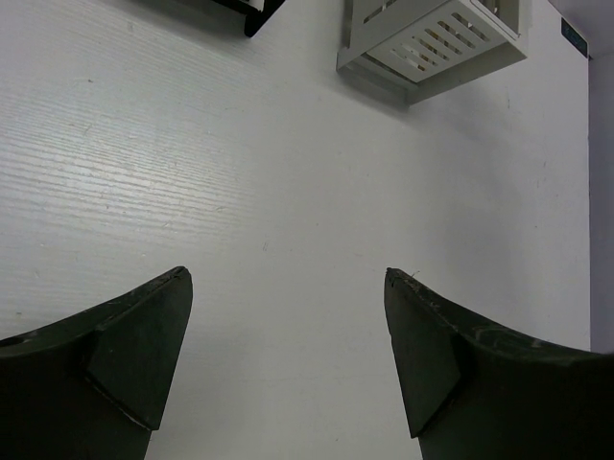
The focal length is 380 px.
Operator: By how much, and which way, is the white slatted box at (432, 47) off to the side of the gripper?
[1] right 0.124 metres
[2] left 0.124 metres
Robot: 1
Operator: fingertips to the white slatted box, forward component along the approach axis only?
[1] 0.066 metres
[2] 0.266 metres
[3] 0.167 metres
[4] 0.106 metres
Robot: 2
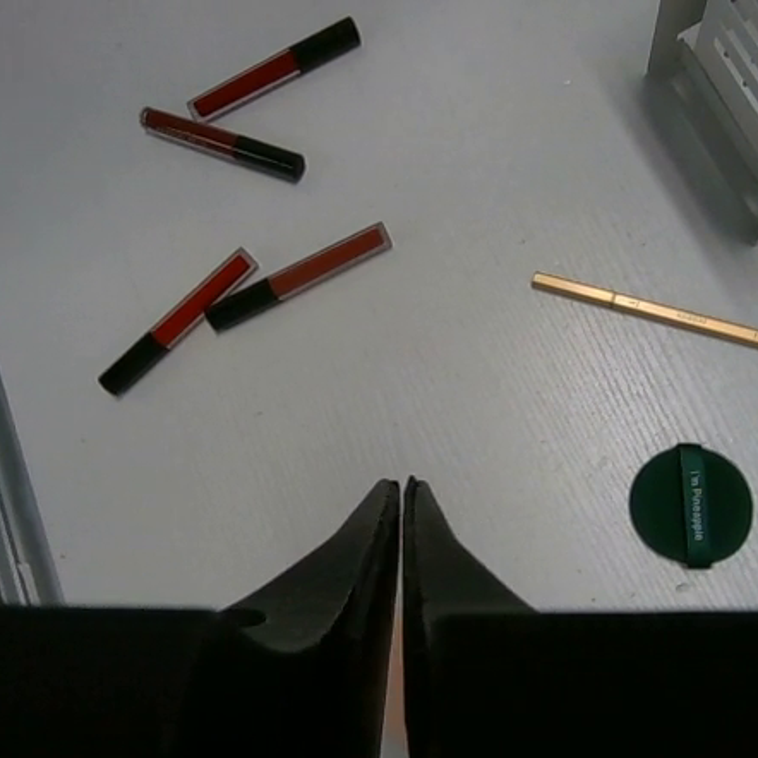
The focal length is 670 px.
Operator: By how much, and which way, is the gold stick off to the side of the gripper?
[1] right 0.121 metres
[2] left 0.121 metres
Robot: 1
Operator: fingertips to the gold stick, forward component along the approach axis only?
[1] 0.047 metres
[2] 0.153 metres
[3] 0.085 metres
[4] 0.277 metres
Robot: 2
